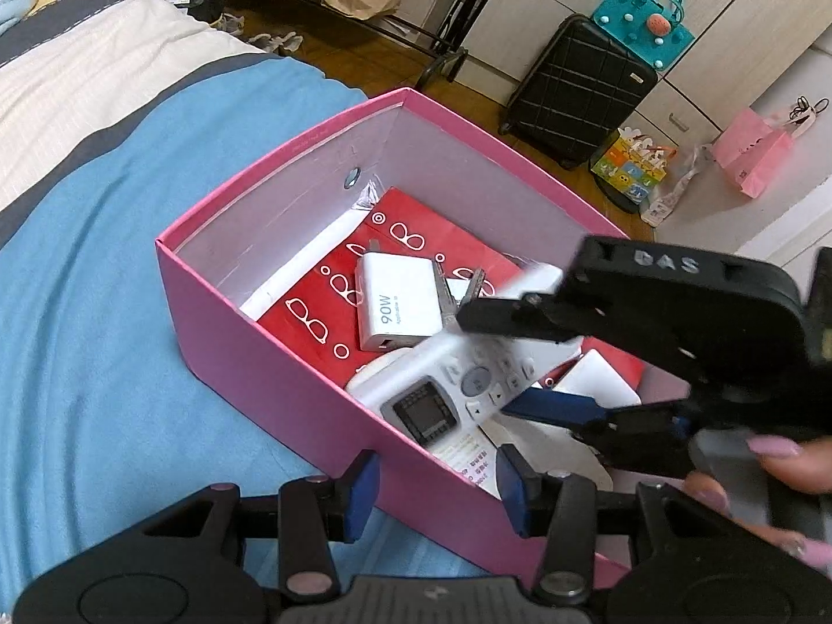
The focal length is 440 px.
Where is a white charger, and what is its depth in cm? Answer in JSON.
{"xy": [385, 301], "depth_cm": 24.7}
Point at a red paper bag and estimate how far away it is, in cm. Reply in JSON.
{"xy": [307, 316], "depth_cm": 24.5}
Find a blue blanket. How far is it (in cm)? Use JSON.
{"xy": [81, 290], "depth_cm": 20.6}
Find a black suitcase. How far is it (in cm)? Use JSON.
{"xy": [579, 81], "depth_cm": 112.7}
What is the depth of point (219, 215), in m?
0.172
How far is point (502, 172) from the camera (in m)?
0.264
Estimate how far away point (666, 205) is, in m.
1.464
